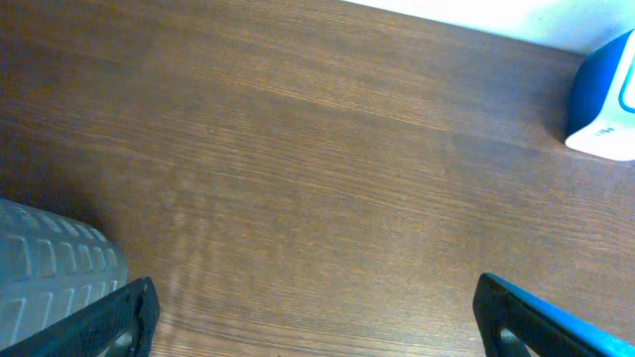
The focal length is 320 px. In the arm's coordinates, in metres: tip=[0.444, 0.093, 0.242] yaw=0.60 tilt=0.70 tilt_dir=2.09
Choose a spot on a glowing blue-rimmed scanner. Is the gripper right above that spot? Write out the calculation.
Glowing blue-rimmed scanner: at (600, 130)
Where the gripper would land: (300, 268)
Gap right in the image ≈ 0.328 m
Gap up in the image ≈ 0.149 m
Image right, in the arm's axes = (cos(yaw), sin(yaw)) = (cos(0.60), sin(0.60)) = (0.825, 0.565)
Image up, in the arm's axes = (-sin(yaw), cos(yaw)) = (-0.565, 0.825)
Move = gap right * image right + gap up * image up = 0.328 * (0.825, 0.565) + 0.149 * (-0.565, 0.825) = (0.186, 0.308) m
New position = tip + move = (0.444, 0.093) + (0.186, 0.308) = (0.630, 0.401) m
Distance to move = sqrt(0.186^2 + 0.308^2) = 0.360 m
Lined up (within 0.02 m)? 0.360 >= 0.02, so no
